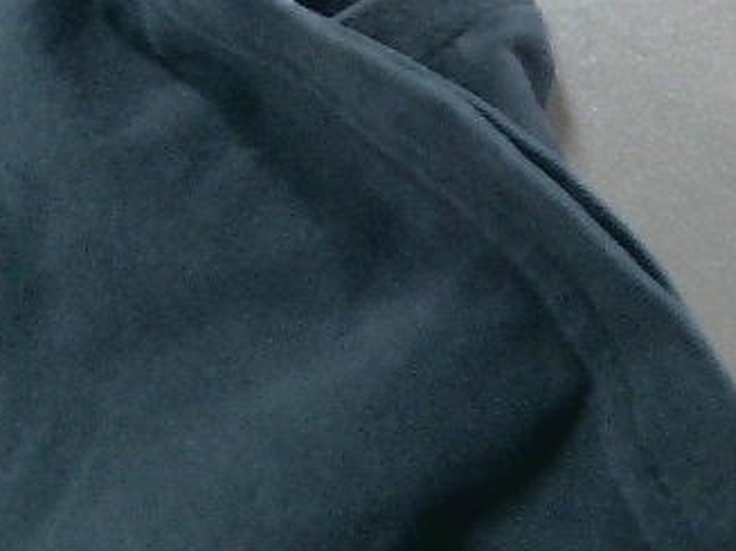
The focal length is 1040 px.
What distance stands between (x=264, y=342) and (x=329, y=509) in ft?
0.08

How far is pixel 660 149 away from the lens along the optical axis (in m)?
0.17

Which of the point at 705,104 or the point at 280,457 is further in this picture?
the point at 705,104

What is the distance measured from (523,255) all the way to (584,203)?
0.01 meters

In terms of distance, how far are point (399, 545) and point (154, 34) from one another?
8.2 centimetres

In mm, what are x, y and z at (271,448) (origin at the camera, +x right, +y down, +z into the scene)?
(-13, 24, 146)

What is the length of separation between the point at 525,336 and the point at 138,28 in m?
0.07

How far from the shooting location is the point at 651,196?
0.557 feet

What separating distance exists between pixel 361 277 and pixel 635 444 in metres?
0.04

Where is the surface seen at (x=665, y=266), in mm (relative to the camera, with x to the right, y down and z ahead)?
(48, -1, 167)

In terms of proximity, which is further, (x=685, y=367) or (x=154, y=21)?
(x=154, y=21)

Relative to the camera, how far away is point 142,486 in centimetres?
15.5

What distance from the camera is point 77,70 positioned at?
6.24 inches

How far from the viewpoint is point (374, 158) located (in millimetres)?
141

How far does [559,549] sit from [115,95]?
92mm

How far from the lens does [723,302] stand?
0.533ft

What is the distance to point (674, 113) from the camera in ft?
0.56

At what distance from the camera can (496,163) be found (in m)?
0.13

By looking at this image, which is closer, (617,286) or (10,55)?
(617,286)

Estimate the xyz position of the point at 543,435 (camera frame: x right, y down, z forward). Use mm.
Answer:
(23, 21, 140)

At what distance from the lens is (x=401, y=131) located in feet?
0.44
